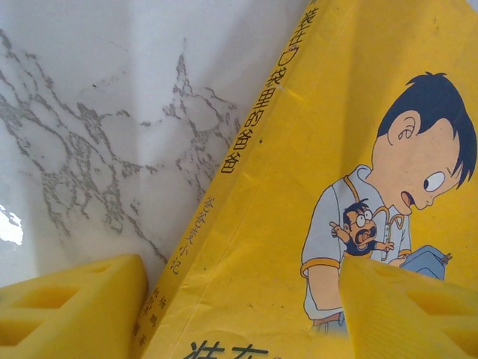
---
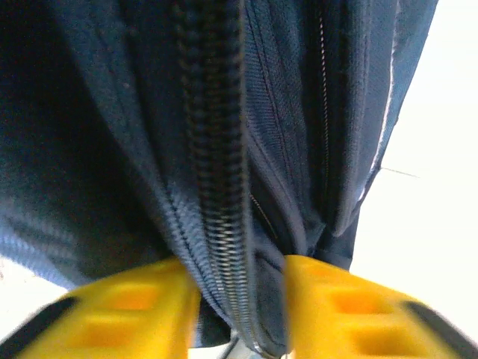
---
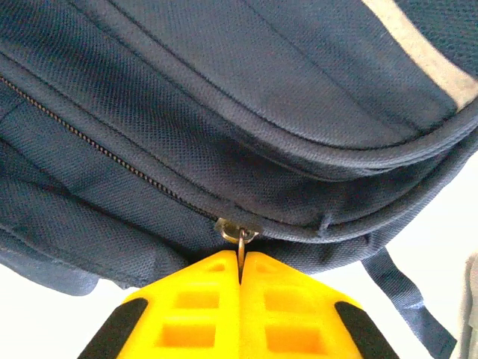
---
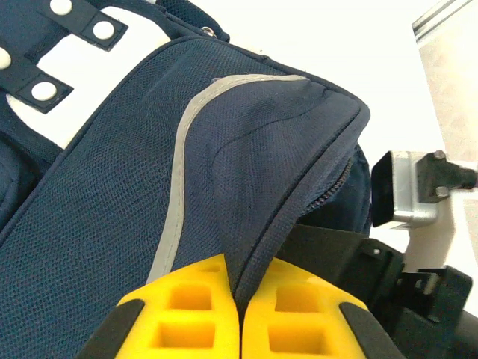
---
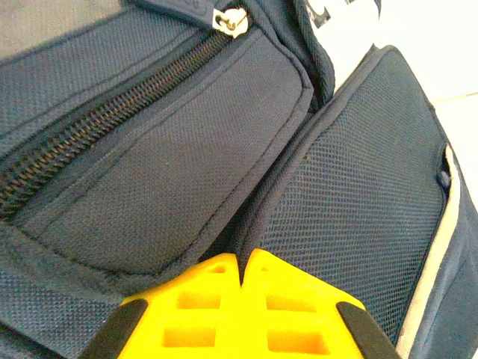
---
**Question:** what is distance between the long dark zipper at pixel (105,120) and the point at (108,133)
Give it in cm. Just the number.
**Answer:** 0.4

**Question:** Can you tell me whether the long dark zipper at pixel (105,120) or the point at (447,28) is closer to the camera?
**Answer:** long dark zipper at pixel (105,120)

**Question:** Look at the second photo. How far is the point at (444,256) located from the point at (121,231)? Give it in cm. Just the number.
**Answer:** 80.8

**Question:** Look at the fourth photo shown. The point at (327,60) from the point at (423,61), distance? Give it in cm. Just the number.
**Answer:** 29.9

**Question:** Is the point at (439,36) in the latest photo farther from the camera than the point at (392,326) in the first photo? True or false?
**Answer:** true

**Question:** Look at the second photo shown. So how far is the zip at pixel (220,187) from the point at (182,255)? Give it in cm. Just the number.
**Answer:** 2.4

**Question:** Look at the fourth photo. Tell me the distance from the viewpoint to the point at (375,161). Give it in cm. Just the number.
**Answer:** 43.2

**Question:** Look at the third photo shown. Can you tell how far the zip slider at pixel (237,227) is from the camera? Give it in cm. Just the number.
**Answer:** 8.9

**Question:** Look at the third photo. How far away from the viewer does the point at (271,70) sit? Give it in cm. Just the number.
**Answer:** 8.1

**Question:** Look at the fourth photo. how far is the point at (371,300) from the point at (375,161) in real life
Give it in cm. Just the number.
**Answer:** 34.6

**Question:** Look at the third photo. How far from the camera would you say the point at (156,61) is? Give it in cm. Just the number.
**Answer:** 7.7

